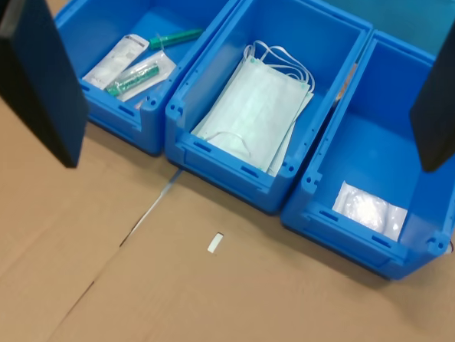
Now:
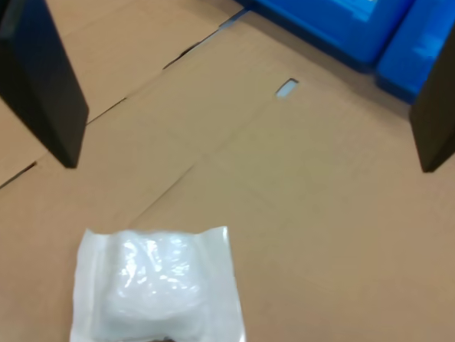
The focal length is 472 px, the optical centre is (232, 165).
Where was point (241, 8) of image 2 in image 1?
[176, 169]
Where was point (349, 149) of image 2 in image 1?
[263, 292]
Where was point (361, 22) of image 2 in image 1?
[264, 193]
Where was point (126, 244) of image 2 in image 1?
out of view
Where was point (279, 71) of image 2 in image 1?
[209, 227]
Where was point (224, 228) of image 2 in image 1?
out of view
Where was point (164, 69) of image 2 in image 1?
[120, 246]
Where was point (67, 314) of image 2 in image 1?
out of view
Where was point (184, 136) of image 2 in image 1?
[141, 306]
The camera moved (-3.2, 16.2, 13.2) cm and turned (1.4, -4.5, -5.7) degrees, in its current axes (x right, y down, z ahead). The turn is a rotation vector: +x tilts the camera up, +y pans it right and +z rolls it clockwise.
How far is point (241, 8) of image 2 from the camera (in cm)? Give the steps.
Same point in image 1: (176, 169)
Lens distortion: small
Corrected for the turn = (176, 169) rotated by (-1.4, 4.5, 5.7) degrees = (213, 177)
Disparity in y = 177 − 8 = 169 px
Pixels from centre = 177 − 165 = 12 px
Depth = (focal length × move down − pixels from centre × move ahead) / disparity = (472 × 16.2 − 12 × 13.2) / 169 = (7646.4 − 158.4) / 169 = 7488 / 169 = 44.3 cm
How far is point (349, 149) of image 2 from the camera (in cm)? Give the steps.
Same point in image 1: (263, 292)
Lens distortion: small
Corrected for the turn = (263, 292) rotated by (-1.4, 4.5, 5.7) degrees = (287, 310)
Disparity in y = 310 − 149 = 161 px
Pixels from centre = 310 − 165 = 145 px
Depth = (focal length × move down − pixels from centre × move ahead) / disparity = (472 × 16.2 − 145 × 13.2) / 161 = (7646.4 − 1914) / 161 = 5732.4 / 161 = 35.6 cm
